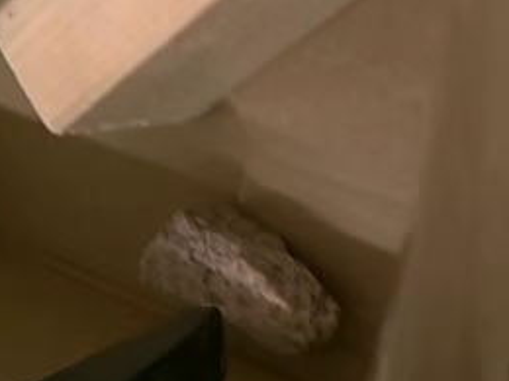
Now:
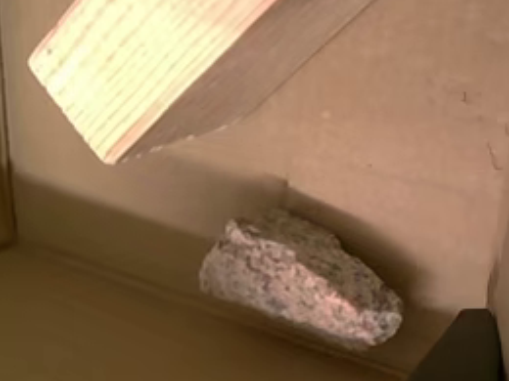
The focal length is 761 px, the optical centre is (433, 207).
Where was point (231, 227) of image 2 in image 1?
[179, 217]
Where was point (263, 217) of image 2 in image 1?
[212, 212]
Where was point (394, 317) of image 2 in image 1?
[330, 323]
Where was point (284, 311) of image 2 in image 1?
[221, 307]
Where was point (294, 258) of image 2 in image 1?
[237, 253]
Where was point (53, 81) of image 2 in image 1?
[10, 44]
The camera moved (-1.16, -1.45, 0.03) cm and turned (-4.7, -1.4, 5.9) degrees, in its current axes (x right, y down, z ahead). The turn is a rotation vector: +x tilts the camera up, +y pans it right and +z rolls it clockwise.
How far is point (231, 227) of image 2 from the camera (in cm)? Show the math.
Same point in image 1: (179, 217)
Lens distortion: small
Corrected for the turn = (179, 217) rotated by (4.7, 1.4, -5.9) degrees = (198, 180)
Parallax in y = 180 - 227 = -47 px
Pixels from centre = 180 - 207 = -27 px
Depth = (focal length * move down - pixels from centre * move ahead) / parallax = (761 * (-1.45) - (-27) * 0.03) / (-47) = (-1103.45 - (-0.81)) / (-47) = -1102.64 / (-47) = 23.5 cm
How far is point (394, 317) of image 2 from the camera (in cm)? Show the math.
Same point in image 1: (330, 323)
Lens distortion: small
Corrected for the turn = (330, 323) rotated by (4.7, 1.4, -5.9) degrees = (359, 269)
Parallax in y = 269 - 317 = -48 px
Pixels from centre = 269 - 207 = 62 px
Depth = (focal length * move down - pixels from centre * move ahead) / parallax = (761 * (-1.45) - 62 * 0.03) / (-48) = (-1103.45 - 1.86) / (-48) = -1105.31 / (-48) = 23.0 cm
